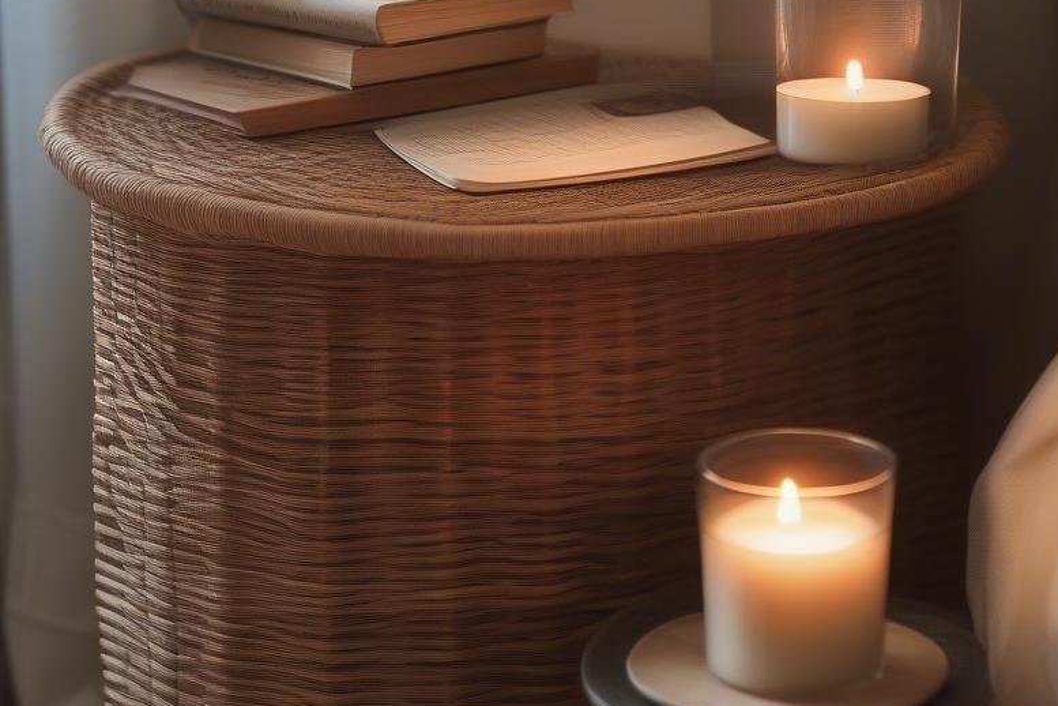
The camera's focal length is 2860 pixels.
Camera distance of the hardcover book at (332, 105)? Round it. Looks like 133 cm.
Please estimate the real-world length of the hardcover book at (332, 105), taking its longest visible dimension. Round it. 22 cm, roughly.
